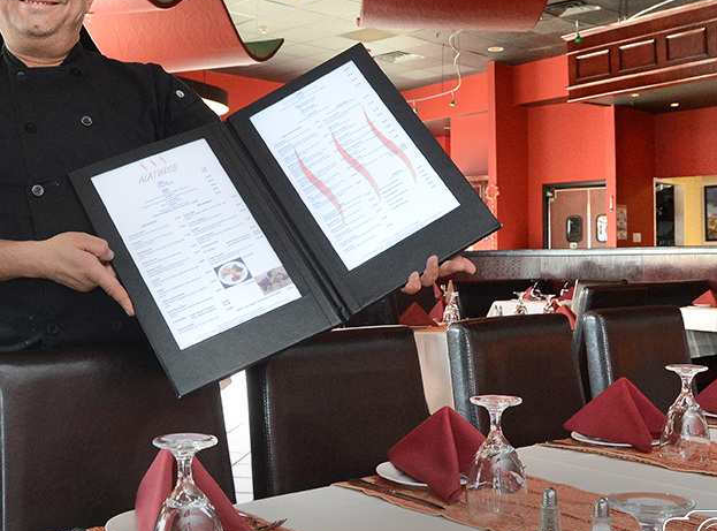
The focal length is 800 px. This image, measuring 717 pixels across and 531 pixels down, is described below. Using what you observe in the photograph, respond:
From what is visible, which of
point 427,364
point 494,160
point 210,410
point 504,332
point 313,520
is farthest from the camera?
point 494,160

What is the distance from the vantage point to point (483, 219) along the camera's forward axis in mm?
1226

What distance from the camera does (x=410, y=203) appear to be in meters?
1.23

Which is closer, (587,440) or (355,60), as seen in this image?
(355,60)

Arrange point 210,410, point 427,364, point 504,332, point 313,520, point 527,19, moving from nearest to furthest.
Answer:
point 313,520 → point 210,410 → point 504,332 → point 427,364 → point 527,19

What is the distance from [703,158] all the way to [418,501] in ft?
35.2

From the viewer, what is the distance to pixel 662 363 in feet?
7.52

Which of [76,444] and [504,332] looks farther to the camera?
[504,332]

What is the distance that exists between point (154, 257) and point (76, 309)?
0.35 m

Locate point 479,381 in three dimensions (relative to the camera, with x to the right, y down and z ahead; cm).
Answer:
(28, 27, 188)

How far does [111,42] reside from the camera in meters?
6.03

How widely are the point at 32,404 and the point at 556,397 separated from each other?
130 centimetres

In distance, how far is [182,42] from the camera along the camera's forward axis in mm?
5957

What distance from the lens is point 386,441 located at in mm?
1718

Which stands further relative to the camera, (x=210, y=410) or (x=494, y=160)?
(x=494, y=160)

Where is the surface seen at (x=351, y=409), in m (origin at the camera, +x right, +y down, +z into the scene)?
(-0.02, 0.30, 1.69)

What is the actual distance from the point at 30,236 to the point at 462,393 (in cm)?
102

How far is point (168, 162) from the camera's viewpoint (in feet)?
3.92

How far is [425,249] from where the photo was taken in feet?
3.98

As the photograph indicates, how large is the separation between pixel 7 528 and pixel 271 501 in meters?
0.41

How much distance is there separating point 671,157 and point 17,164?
10879 millimetres

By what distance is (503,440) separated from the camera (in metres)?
1.15

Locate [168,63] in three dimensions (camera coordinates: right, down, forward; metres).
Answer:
(-1.56, -1.66, 6.47)
